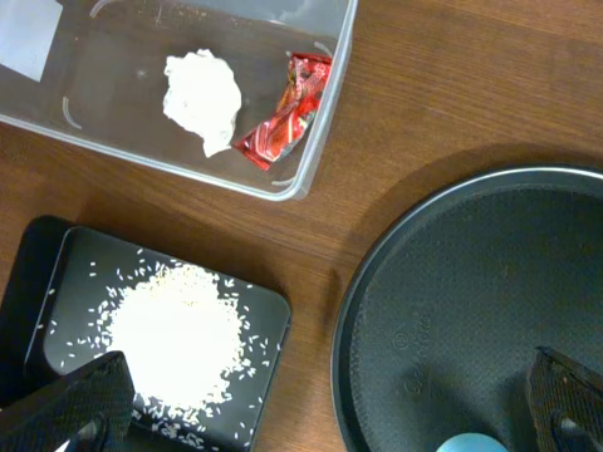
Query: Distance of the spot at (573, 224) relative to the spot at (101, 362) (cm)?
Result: 38.3 cm.
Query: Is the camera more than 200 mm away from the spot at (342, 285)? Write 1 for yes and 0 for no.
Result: 1
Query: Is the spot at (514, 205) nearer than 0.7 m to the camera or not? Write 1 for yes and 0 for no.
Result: 1
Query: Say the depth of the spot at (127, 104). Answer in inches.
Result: 17.1 in.
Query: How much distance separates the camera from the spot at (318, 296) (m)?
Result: 0.386 m.
